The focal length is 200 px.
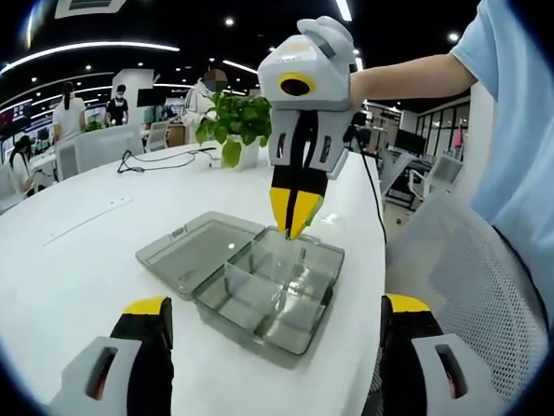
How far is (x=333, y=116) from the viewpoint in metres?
0.160

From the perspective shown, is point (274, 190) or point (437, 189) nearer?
point (274, 190)

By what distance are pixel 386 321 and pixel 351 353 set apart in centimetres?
12.5

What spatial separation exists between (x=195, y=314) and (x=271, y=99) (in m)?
0.234

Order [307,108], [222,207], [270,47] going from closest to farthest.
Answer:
[307,108]
[222,207]
[270,47]

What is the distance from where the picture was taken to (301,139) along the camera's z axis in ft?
0.615

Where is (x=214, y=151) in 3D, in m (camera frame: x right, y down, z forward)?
(-0.325, -0.296, 0.964)

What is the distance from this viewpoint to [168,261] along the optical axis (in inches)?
8.47

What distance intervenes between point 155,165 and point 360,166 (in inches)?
43.34

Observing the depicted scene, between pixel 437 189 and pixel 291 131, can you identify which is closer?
pixel 291 131

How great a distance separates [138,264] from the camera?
0.744ft

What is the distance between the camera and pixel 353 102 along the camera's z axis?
0.532 feet

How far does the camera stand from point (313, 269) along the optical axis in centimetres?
26.7

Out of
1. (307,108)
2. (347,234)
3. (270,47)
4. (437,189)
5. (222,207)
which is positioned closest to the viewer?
(307,108)

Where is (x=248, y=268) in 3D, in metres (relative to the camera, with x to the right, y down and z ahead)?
(-0.038, 0.079, 0.248)

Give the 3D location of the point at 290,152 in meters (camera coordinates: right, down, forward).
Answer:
(0.013, -0.052, 0.180)

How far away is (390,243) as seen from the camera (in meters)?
0.351

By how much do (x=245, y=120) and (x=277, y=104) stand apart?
0.488 metres

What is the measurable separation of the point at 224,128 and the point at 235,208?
0.333 meters

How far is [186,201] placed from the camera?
0.428m

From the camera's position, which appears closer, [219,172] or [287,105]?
[287,105]

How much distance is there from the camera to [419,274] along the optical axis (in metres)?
0.232

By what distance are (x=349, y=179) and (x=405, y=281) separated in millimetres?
568
